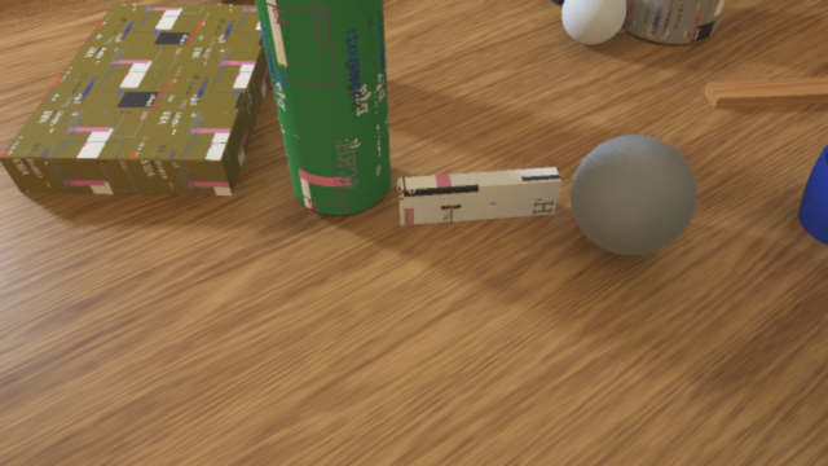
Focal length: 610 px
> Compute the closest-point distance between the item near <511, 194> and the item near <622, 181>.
0.2 inches
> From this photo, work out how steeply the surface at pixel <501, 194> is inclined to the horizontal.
90 degrees
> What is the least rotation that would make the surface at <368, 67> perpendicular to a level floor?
0 degrees
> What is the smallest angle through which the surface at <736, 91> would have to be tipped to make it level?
2 degrees
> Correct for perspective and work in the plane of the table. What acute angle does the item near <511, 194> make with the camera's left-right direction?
5 degrees
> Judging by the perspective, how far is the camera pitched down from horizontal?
47 degrees
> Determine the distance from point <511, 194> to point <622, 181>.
2.3 inches
